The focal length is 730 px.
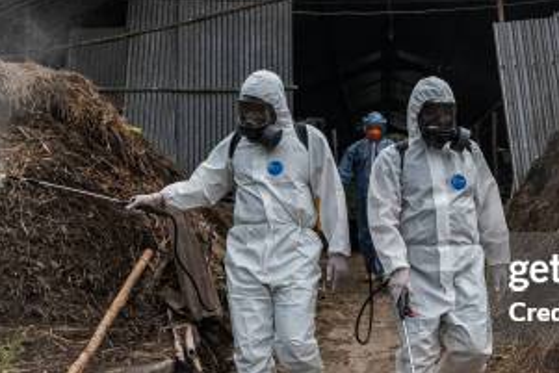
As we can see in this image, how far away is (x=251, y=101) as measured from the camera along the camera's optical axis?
3.80m

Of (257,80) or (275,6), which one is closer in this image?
(257,80)

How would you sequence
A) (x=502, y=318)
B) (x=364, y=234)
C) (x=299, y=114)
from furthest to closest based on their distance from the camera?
(x=299, y=114), (x=364, y=234), (x=502, y=318)

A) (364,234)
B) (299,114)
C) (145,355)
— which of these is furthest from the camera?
(299,114)

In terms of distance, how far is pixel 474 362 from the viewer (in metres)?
3.55

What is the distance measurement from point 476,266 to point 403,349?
0.54 metres

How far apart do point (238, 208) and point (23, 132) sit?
225cm

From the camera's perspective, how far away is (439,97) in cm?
362

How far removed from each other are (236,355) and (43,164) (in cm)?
222

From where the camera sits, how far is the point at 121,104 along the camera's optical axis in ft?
29.1

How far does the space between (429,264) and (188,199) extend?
4.39 ft

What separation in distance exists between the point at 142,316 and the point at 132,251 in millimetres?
529

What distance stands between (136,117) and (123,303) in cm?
469

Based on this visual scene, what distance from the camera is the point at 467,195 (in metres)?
3.62

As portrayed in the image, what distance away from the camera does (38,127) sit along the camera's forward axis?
5.50 m

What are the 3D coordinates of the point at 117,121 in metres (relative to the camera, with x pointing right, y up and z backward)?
(-1.25, 0.52, -5.96)

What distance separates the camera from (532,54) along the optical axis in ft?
26.9

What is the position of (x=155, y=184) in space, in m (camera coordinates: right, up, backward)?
(-0.97, 0.02, -5.96)

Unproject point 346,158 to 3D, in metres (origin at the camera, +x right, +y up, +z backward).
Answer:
(0.69, 0.29, -7.39)

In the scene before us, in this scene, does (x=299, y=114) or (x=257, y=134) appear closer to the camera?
(x=257, y=134)

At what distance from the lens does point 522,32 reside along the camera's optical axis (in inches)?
325

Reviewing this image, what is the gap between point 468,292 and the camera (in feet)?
11.4

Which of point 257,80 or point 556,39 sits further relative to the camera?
point 556,39
